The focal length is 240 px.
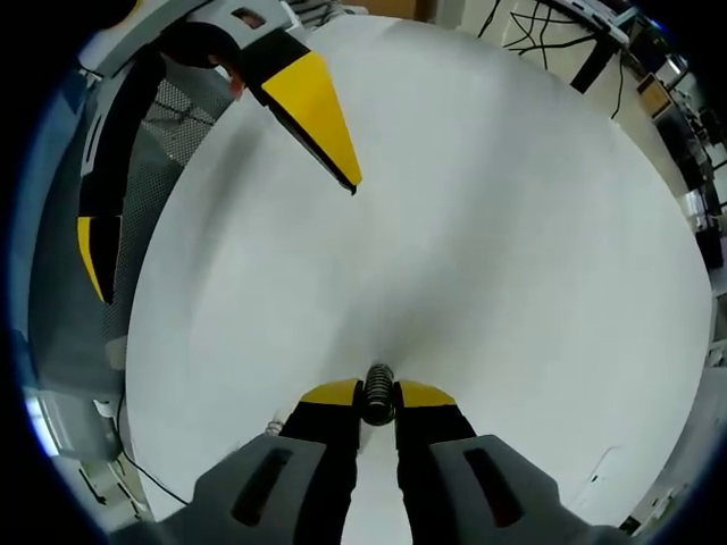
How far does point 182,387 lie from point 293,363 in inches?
4.98

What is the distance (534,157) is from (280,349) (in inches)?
10.08

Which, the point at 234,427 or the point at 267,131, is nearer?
the point at 234,427

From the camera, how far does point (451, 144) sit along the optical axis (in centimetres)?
16.1

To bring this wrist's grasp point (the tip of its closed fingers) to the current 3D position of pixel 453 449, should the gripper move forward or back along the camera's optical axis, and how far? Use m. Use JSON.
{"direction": "back", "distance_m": 0.073}

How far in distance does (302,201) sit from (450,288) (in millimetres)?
118

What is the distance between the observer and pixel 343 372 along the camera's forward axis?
0.14 metres

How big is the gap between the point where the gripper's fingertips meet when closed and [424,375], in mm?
33

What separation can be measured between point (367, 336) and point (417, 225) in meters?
0.08

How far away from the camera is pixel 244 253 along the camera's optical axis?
15.8 centimetres

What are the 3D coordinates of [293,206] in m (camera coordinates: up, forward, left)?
(0.051, 0.161, 0.057)

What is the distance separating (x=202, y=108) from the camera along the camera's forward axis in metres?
0.17

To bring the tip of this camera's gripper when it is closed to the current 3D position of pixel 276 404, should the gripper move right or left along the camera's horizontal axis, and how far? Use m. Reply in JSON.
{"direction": "left", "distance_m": 0.073}

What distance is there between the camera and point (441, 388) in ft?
0.46

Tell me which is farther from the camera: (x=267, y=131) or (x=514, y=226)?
(x=267, y=131)

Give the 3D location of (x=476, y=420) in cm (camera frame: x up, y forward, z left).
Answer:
(-10.1, 13.5, -7.2)

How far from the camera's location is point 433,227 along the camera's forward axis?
0.15m

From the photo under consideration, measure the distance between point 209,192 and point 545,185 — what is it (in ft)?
0.95

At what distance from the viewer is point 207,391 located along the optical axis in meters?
0.15

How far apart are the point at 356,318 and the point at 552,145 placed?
239mm

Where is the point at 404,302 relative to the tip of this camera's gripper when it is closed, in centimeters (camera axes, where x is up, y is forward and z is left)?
(4.6, 2.3, -1.6)

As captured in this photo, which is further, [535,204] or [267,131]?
[267,131]

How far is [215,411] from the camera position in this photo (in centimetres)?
14.5

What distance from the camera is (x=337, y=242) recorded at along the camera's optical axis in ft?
0.51

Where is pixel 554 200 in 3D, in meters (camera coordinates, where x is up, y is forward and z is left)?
(0.064, 0.151, -0.152)
